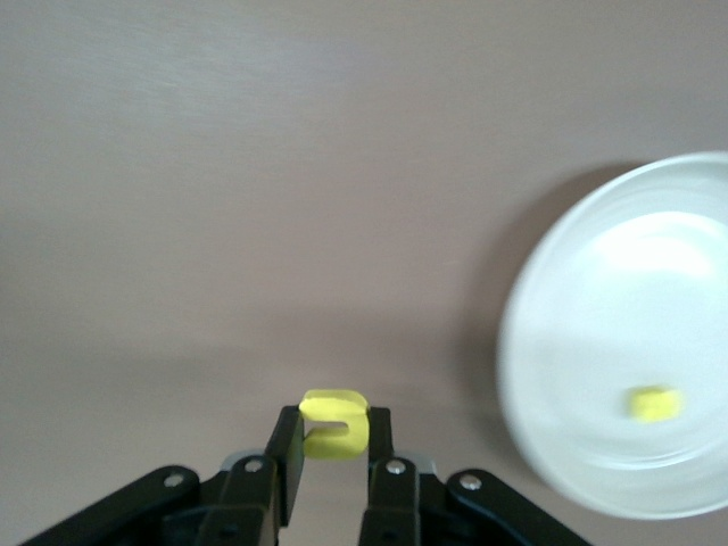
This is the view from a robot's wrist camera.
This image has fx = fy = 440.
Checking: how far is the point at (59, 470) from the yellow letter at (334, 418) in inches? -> about 7.5 inches
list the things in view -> black gripper, yellow S-shaped piece, white dish, small yellow piece, grayish surface
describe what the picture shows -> A black two-fingered gripper holds a yellow S-shaped piece over a plain grayish surface, next to a white dish with a small yellow piece in it.
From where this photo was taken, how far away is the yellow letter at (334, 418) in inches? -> about 5.9 inches
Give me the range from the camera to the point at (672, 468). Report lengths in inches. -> about 10.2 inches
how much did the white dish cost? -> can't tell from a photo
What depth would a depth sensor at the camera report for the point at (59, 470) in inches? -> about 9.4 inches
